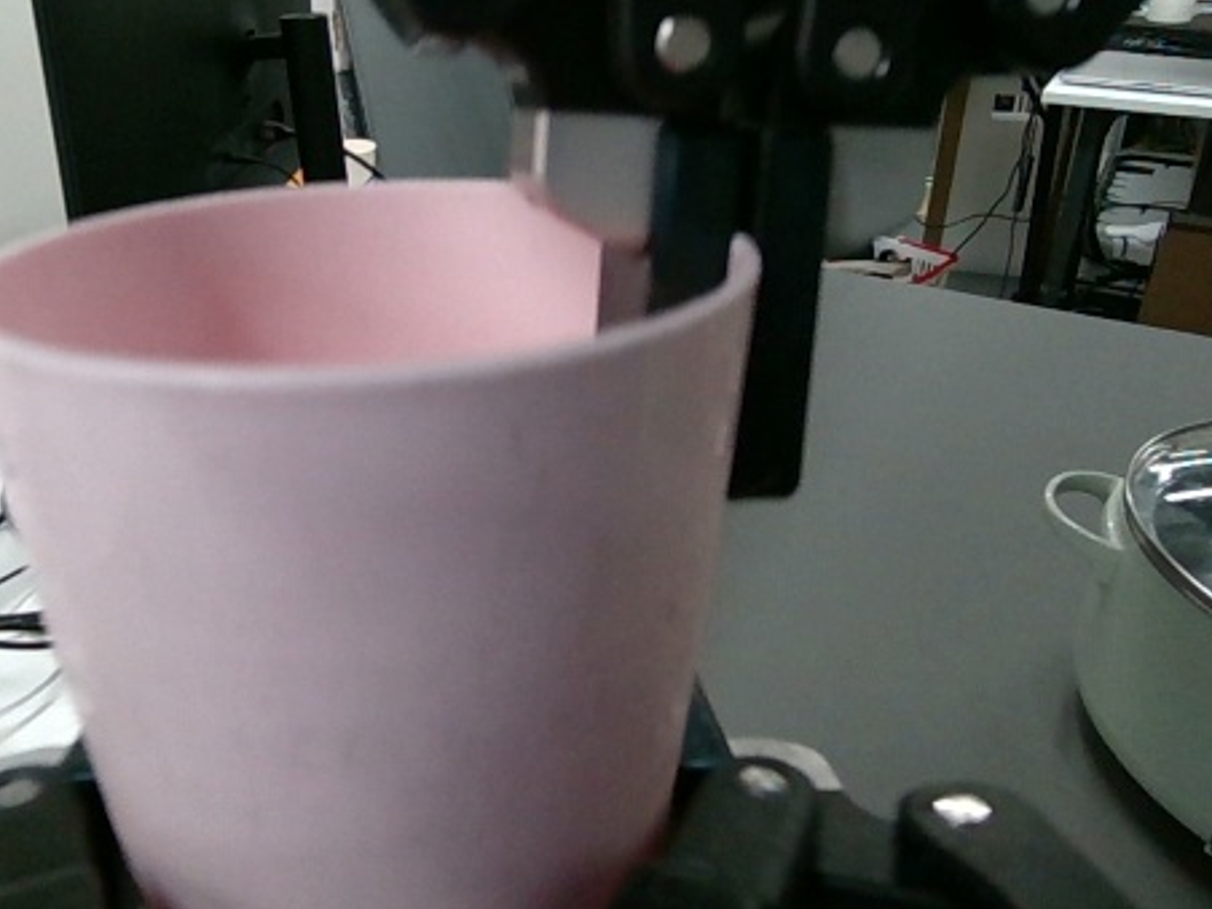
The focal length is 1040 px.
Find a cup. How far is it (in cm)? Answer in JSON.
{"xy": [366, 564], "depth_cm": 7.7}
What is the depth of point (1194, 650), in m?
0.473
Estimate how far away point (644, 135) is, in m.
0.105
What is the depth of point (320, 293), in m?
0.134
